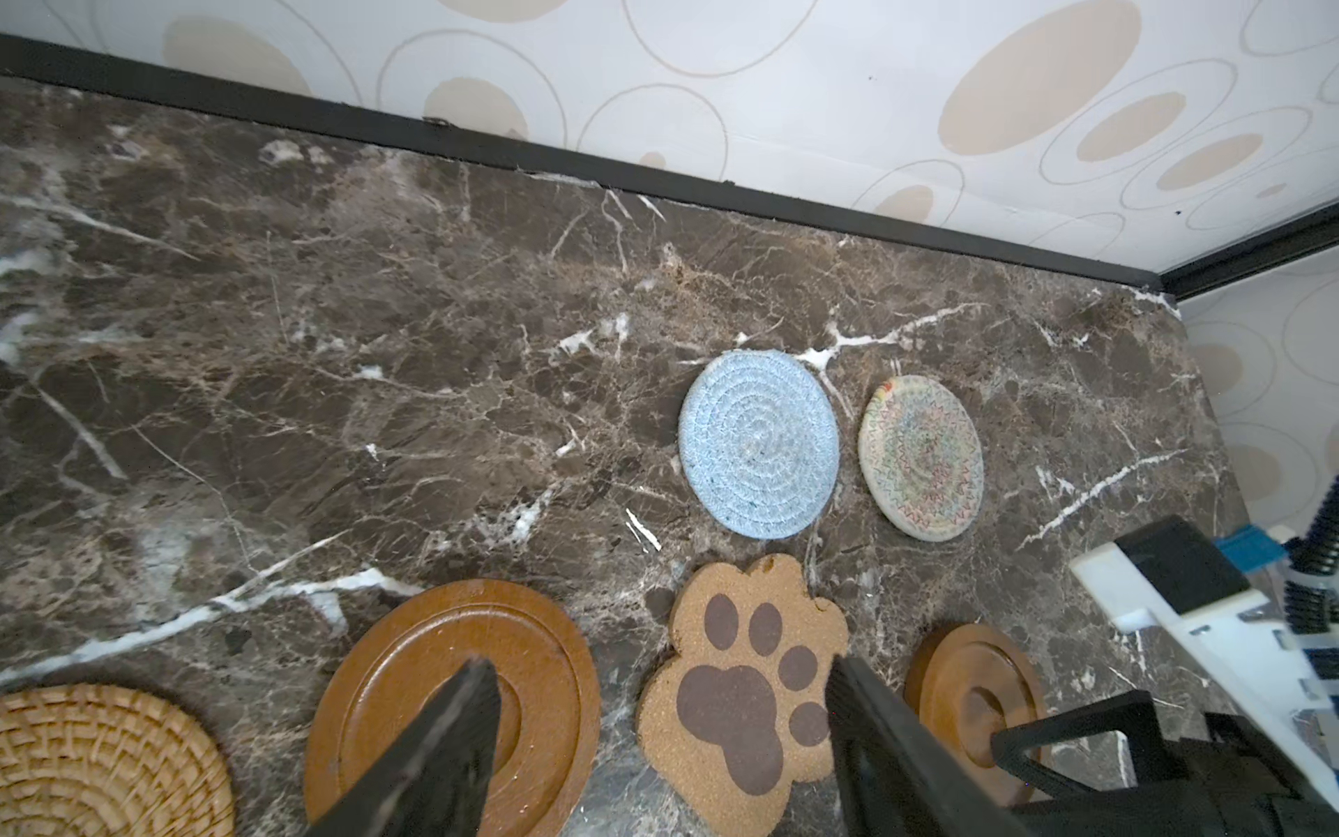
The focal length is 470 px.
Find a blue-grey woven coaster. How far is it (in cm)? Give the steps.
Location: (755, 420)
Edge pixels: (758, 351), (758, 538)
Size in pixels = 538 - 351 = 187 px
Real size ≈ 10.4 cm
Depth = focal length * real size / size in pixels = 470 * 10.4 / 187 = 26.1 cm
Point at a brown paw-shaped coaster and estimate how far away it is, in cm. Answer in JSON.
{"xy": [732, 716], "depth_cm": 23.1}
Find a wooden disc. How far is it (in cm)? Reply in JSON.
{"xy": [495, 620], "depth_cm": 20.1}
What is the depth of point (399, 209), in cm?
23.6
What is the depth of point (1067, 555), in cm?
35.4
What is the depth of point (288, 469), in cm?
19.6
